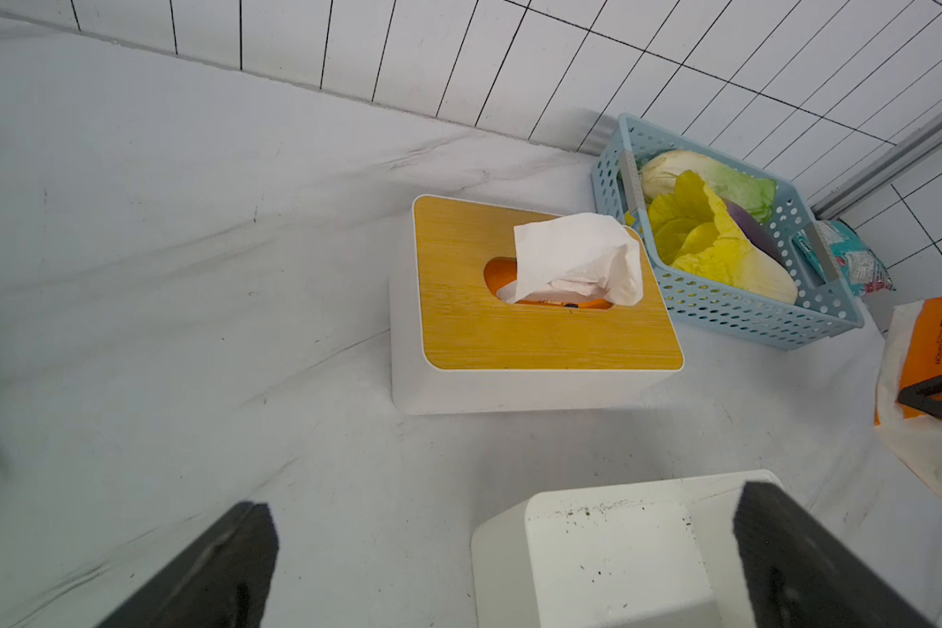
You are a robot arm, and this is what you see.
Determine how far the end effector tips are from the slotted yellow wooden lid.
approx. 204 millimetres
